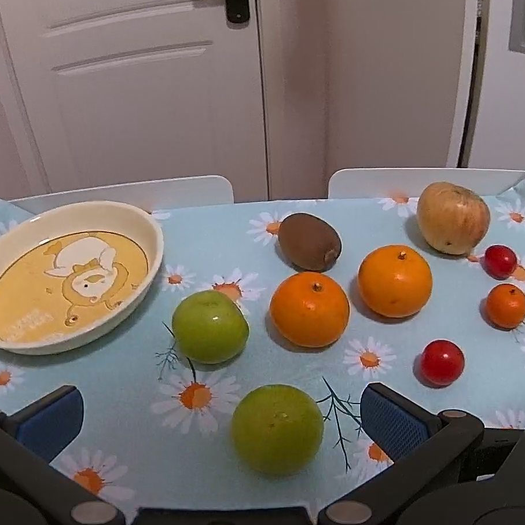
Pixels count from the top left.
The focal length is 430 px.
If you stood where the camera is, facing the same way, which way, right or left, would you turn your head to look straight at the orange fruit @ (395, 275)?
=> Right.
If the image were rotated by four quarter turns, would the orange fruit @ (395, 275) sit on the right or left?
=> Right.
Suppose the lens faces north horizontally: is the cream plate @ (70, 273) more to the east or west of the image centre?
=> West.
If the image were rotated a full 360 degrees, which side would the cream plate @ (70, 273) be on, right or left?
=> Left.
